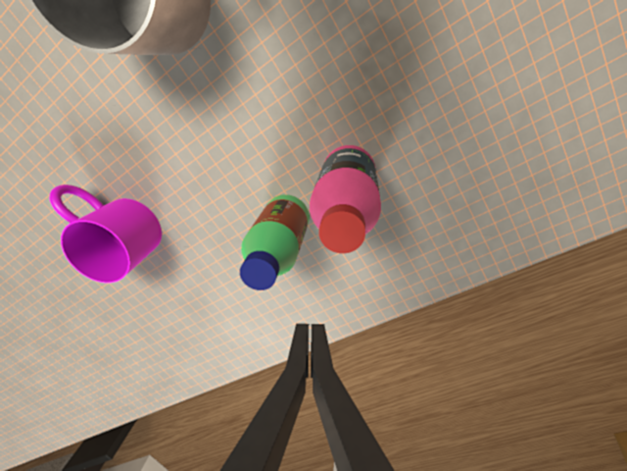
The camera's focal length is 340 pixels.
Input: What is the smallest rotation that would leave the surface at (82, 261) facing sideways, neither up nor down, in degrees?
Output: 1°
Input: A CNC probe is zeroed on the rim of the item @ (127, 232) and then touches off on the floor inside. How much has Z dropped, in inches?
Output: 2.5 inches
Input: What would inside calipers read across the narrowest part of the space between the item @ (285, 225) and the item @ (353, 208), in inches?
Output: 1.2 inches
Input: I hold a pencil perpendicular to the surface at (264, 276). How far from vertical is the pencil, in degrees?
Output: 0°
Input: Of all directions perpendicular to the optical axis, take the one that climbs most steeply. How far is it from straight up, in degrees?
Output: 63°
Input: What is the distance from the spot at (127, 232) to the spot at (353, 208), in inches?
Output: 10.0 inches
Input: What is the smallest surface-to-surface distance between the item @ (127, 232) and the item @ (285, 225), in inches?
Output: 5.0 inches
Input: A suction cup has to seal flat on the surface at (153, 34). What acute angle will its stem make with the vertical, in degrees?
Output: 90°
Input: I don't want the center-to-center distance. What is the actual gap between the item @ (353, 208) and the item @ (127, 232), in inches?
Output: 7.9 inches
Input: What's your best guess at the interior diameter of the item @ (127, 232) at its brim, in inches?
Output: 2.8 inches
